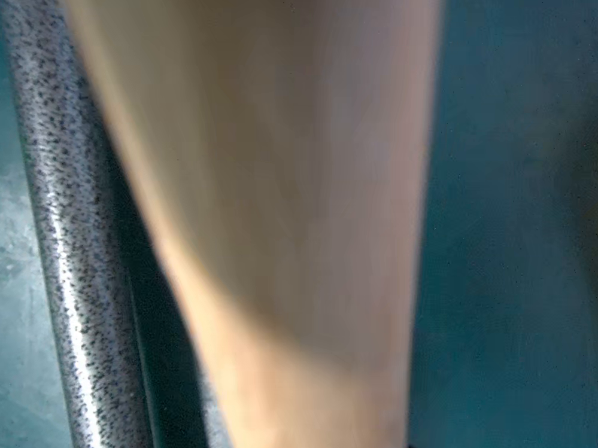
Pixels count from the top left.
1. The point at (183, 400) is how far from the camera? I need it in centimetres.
15.7 cm
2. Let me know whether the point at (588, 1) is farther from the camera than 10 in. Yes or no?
no
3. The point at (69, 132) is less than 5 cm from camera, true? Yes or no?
no
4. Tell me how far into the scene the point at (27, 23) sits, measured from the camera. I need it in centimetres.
12.5 cm
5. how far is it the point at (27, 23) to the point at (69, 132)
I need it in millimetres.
30 mm
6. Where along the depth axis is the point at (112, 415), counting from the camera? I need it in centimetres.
12.6 cm
